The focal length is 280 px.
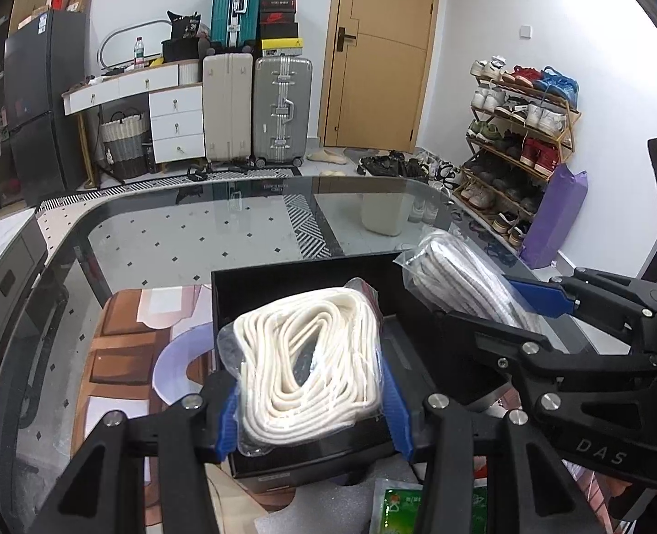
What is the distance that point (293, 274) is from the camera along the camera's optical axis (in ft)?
0.58

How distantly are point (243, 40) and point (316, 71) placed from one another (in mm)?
740

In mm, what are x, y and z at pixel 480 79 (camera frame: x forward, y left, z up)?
(1281, -963, 1172)

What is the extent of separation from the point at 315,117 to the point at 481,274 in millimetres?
2309

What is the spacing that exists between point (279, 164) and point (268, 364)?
5.962 feet

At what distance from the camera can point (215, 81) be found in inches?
50.52

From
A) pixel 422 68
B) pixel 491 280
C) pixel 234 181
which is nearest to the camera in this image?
pixel 491 280

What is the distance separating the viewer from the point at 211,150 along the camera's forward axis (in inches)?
61.88

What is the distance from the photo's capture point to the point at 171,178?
1507 millimetres

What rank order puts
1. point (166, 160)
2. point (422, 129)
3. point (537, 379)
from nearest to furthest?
point (537, 379) → point (166, 160) → point (422, 129)

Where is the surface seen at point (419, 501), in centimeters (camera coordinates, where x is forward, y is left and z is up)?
(10.4, -4.9, -12.2)

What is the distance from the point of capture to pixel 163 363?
179 millimetres

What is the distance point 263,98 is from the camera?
4.715 feet

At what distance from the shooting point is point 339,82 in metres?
1.90

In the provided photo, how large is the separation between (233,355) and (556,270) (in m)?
1.76

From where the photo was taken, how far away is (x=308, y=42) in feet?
5.31

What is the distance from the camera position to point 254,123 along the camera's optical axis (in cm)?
153.7

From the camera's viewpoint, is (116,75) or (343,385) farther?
(116,75)

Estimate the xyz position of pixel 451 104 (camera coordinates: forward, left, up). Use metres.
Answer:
(1.891, -1.032, 1.346)

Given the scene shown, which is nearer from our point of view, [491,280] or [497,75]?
[491,280]

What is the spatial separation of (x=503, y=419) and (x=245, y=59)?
1.80 meters

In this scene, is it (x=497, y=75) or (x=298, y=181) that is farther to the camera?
(x=497, y=75)

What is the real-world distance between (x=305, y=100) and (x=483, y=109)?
1.08 meters
